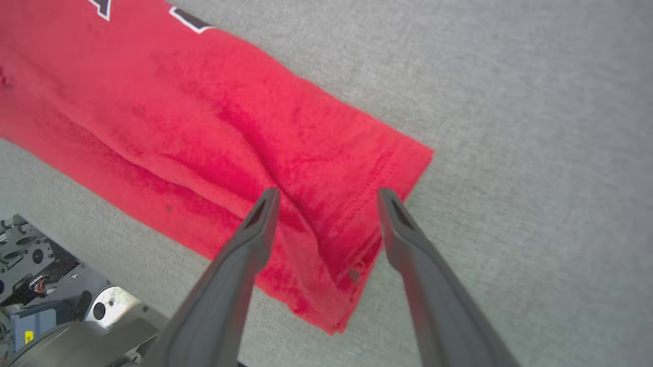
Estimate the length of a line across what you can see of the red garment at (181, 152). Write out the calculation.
True size ≈ 12.9 cm
Edge pixels: (141, 221), (246, 42)
Size in the image = √((246 − 141)² + (221 − 42)²) = 208 px
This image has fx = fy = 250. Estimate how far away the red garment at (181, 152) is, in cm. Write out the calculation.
Distance = focal length × true size / size in the image = 250 × 12.9 / 208 = 15.5 cm
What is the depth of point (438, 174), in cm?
14.1
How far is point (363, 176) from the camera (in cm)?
13.6
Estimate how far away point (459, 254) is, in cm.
13.8
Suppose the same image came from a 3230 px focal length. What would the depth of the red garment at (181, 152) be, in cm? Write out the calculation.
Distance = focal length × true size / size in the image = 3230 × 12.9 / 208 = 200.3 cm
